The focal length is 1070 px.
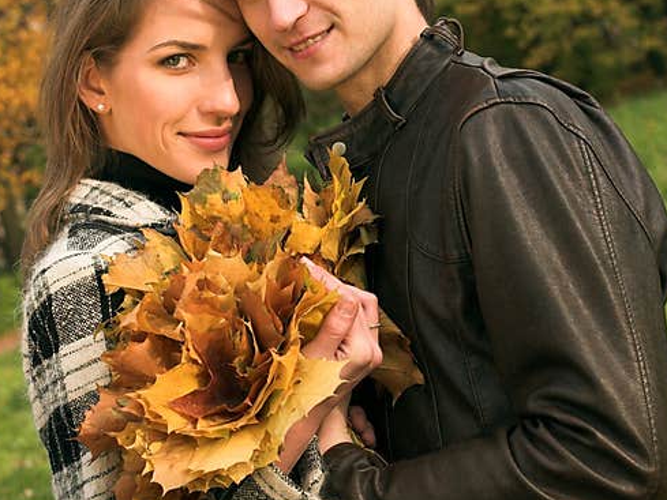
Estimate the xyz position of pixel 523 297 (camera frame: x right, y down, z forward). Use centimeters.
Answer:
(31, 8, 181)

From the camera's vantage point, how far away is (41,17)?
17.4m

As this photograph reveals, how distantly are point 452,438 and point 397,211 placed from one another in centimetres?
44

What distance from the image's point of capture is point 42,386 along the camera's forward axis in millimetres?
2271

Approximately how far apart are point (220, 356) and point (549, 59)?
994 inches

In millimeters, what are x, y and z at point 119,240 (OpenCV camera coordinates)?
(-470, -21, 2329)

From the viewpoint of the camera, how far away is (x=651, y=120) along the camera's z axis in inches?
648

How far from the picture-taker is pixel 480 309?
1.97 metres

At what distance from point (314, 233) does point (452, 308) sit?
0.94 feet

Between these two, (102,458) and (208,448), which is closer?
(208,448)

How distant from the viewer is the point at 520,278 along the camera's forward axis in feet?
5.97

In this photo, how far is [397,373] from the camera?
6.68ft

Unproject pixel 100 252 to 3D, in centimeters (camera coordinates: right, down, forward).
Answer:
(-50, 1, 225)

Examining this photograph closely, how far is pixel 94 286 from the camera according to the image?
2.21m

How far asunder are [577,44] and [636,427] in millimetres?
25325

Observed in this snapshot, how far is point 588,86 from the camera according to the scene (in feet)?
88.1

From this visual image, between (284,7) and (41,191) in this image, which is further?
(41,191)

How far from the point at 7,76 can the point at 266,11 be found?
14.5 m

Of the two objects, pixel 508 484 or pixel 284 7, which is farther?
pixel 284 7

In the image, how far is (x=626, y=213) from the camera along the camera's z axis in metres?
1.90

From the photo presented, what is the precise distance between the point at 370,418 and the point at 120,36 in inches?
42.9

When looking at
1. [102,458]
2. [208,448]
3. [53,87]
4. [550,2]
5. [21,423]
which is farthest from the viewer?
[550,2]

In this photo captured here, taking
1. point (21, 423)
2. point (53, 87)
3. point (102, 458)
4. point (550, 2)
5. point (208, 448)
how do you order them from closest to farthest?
point (208, 448) → point (102, 458) → point (53, 87) → point (21, 423) → point (550, 2)
